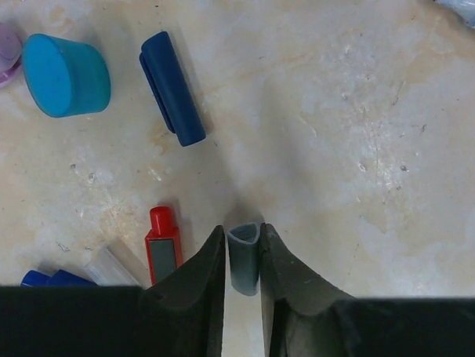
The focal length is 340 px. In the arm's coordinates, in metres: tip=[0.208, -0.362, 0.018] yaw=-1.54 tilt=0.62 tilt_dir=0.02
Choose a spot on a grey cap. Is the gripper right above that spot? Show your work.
Grey cap: at (244, 267)
Where the gripper would land: (245, 232)
Gap right in the image ≈ 0.000 m
Gap up in the image ≈ -0.006 m
Image right, in the arm's axes = (cos(yaw), sin(yaw)) = (cos(-1.54), sin(-1.54)) = (0.031, -1.000)
Image up, in the arm's axes = (-sin(yaw), cos(yaw)) = (1.000, 0.031)
Move = gap right * image right + gap up * image up = 0.000 * (0.031, -1.000) + (-0.006) * (1.000, 0.031) = (-0.006, 0.000) m
Goal = tip + move = (0.208, -0.362) + (-0.006, 0.000) = (0.202, -0.362) m
Distance to move = sqrt((-0.006)^2 + 0.000^2) = 0.006 m
Lined up (within 0.02 m)? 0.006 < 0.02, so yes
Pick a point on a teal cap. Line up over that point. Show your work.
Teal cap: at (64, 74)
Where the gripper would land: (245, 232)
Gap right in the image ≈ -0.058 m
Gap up in the image ≈ 0.064 m
Image right, in the arm's axes = (cos(yaw), sin(yaw)) = (cos(-1.54), sin(-1.54)) = (0.031, -1.000)
Image up, in the arm's axes = (-sin(yaw), cos(yaw)) = (1.000, 0.031)
Move = gap right * image right + gap up * image up = -0.058 * (0.031, -1.000) + 0.064 * (1.000, 0.031) = (0.062, 0.060) m
Goal = tip + move = (0.208, -0.362) + (0.062, 0.060) = (0.270, -0.302) m
Distance to move = sqrt(0.062^2 + 0.060^2) = 0.086 m
Lined up already (within 0.02 m)? 0.086 >= 0.02, so no
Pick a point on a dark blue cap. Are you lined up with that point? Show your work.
Dark blue cap: at (173, 88)
Where the gripper would land: (245, 232)
Gap right in the image ≈ -0.027 m
Gap up in the image ≈ 0.061 m
Image right, in the arm's axes = (cos(yaw), sin(yaw)) = (cos(-1.54), sin(-1.54)) = (0.031, -1.000)
Image up, in the arm's axes = (-sin(yaw), cos(yaw)) = (1.000, 0.031)
Move = gap right * image right + gap up * image up = -0.027 * (0.031, -1.000) + 0.061 * (1.000, 0.031) = (0.060, 0.029) m
Goal = tip + move = (0.208, -0.362) + (0.060, 0.029) = (0.268, -0.333) m
Distance to move = sqrt(0.060^2 + 0.029^2) = 0.067 m
Lined up (within 0.02 m)? 0.067 >= 0.02, so no
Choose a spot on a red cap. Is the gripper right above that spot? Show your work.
Red cap: at (161, 249)
Where the gripper would land: (245, 232)
Gap right in the image ≈ -0.036 m
Gap up in the image ≈ -0.006 m
Image right, in the arm's axes = (cos(yaw), sin(yaw)) = (cos(-1.54), sin(-1.54)) = (0.031, -1.000)
Image up, in the arm's axes = (-sin(yaw), cos(yaw)) = (1.000, 0.031)
Move = gap right * image right + gap up * image up = -0.036 * (0.031, -1.000) + (-0.006) * (1.000, 0.031) = (-0.007, 0.036) m
Goal = tip + move = (0.208, -0.362) + (-0.007, 0.036) = (0.201, -0.326) m
Distance to move = sqrt((-0.007)^2 + 0.036^2) = 0.037 m
Lined up (within 0.02 m)? 0.037 >= 0.02, so no
